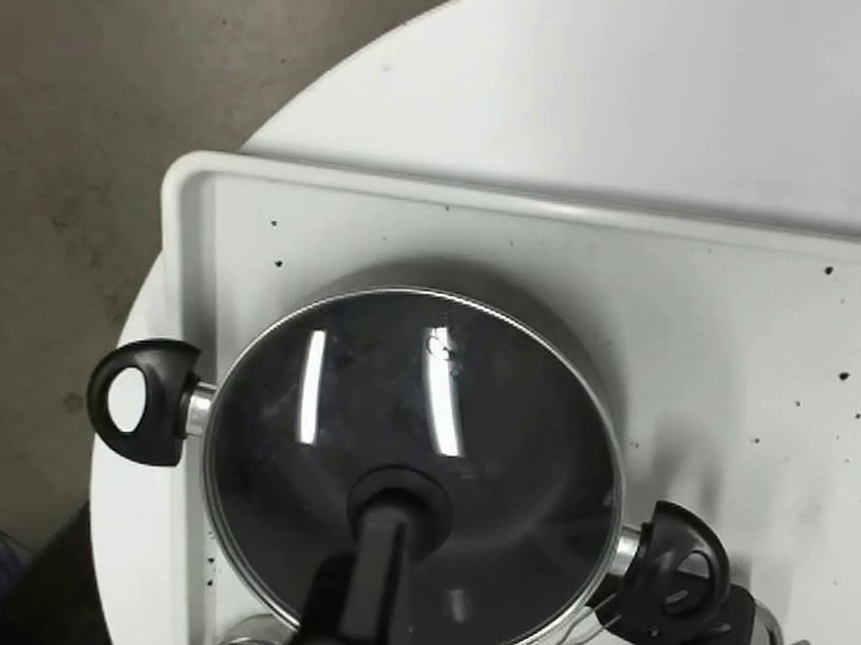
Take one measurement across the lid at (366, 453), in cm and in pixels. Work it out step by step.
True size ≈ 24.6 cm
Edge pixels: (217, 396), (612, 549)
Size in pixels = √((612 − 217)² + (549 − 396)²) = 424 px
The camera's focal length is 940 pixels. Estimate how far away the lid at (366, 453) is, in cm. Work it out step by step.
Distance from the camera = focal length × true size ÷ size in pixels = 940 × 24.6 ÷ 424 = 54.5 cm
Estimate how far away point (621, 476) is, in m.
0.53
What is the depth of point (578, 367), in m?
0.50
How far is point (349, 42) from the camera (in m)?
1.21
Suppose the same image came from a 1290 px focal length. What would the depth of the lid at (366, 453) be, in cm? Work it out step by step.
Distance from the camera = focal length × true size ÷ size in pixels = 1290 × 24.6 ÷ 424 = 74.8 cm
